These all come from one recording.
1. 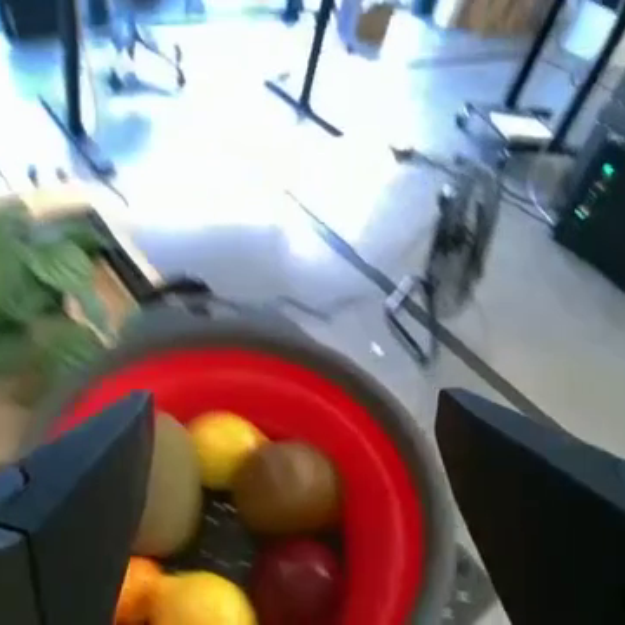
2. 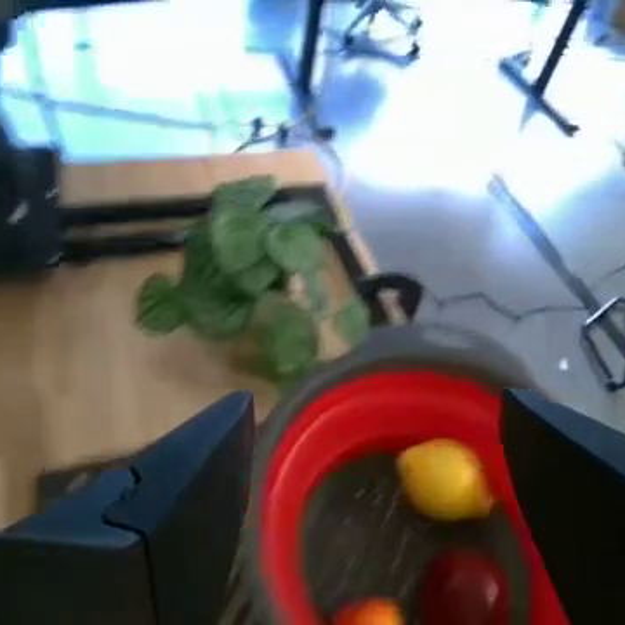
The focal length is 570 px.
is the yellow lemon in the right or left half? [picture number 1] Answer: left
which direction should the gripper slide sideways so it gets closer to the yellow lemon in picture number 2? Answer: right
